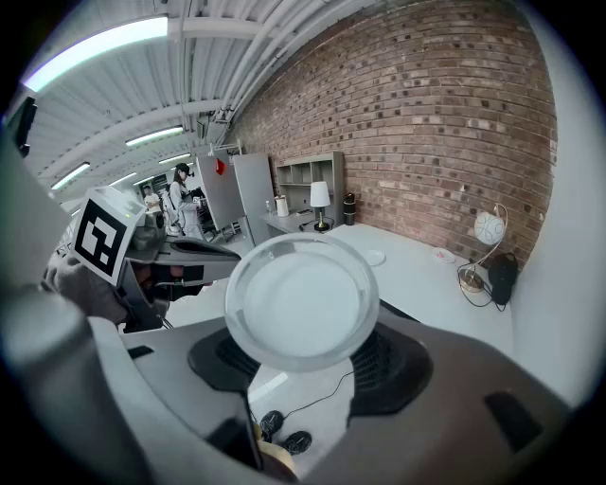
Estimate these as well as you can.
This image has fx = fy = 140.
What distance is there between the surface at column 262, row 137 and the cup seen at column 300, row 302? 2.46 metres
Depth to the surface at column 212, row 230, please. 2.72 metres
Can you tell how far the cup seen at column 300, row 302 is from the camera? 0.06 metres
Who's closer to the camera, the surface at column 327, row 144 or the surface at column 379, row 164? the surface at column 379, row 164
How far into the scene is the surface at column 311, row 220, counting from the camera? 1.35 metres
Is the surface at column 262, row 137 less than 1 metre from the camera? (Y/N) N
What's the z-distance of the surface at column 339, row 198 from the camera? 1.15 metres
